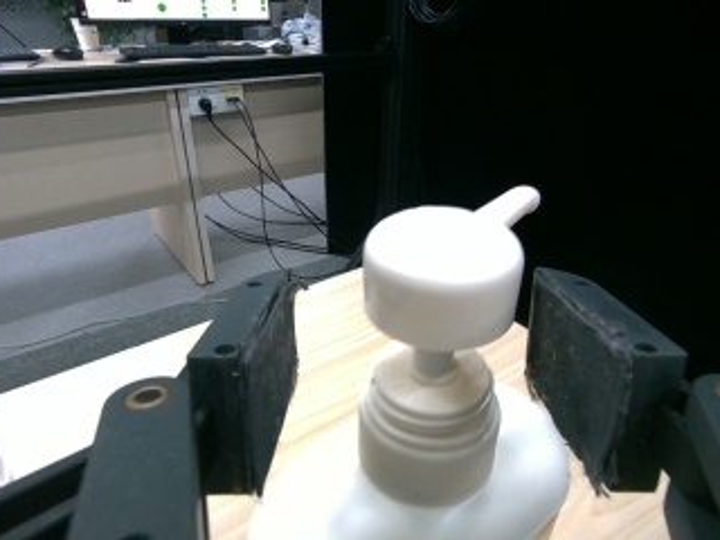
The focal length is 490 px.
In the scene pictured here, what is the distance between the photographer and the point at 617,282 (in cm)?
103.4

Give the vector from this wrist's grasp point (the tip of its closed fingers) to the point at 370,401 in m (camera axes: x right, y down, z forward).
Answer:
(-0.011, 0.023, 0.001)

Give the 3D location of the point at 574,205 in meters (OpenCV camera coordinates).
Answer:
(0.481, -0.143, 1.075)

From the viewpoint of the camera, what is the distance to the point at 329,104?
1331mm

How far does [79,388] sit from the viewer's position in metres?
0.410

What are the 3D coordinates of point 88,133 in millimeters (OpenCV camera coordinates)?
(-751, -377, 1372)

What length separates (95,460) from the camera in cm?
5.7

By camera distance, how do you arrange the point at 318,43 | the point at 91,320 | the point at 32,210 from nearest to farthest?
the point at 32,210, the point at 91,320, the point at 318,43

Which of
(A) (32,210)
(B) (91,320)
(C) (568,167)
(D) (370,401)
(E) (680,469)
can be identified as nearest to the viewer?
(E) (680,469)

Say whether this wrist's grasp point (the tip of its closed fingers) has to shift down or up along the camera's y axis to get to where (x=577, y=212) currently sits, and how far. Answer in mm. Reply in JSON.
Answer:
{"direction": "up", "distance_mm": 136}

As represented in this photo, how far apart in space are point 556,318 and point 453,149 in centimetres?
129.9

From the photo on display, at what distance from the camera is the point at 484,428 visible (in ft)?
0.359

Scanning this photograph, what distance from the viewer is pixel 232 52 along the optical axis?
63.42 inches

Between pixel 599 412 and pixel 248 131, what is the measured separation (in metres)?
1.671

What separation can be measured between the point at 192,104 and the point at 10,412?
127.1cm

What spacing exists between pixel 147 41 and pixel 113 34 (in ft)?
0.343

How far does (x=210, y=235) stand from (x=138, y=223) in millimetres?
383

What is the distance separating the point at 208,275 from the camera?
1771mm

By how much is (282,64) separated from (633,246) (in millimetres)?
865

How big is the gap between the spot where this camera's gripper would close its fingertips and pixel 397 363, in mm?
15

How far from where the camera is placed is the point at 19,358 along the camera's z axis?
142.2 cm

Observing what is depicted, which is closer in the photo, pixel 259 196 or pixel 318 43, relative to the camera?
pixel 318 43

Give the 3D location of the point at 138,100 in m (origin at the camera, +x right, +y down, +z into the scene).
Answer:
(-0.632, -0.485, 1.410)

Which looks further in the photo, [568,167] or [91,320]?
[91,320]

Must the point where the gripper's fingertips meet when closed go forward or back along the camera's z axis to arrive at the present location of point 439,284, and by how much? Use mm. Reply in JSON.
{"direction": "back", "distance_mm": 27}

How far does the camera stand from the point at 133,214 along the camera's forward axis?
7.557 feet

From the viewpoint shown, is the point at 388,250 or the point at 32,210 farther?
the point at 32,210
